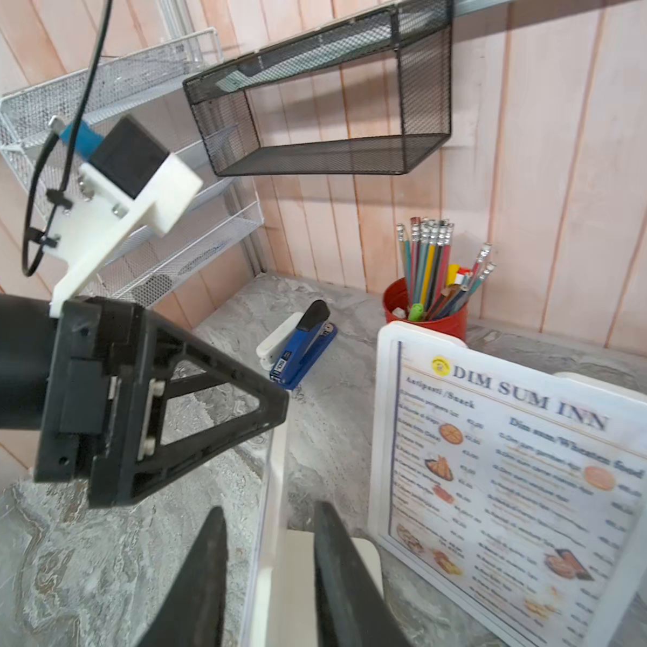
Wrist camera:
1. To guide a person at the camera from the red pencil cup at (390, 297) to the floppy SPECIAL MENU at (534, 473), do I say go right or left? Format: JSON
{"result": "right"}
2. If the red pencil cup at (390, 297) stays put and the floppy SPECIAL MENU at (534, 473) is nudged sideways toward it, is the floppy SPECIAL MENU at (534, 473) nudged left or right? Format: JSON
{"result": "left"}
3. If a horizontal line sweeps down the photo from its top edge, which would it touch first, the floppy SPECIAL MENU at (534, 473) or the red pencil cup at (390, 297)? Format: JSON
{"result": "the red pencil cup"}
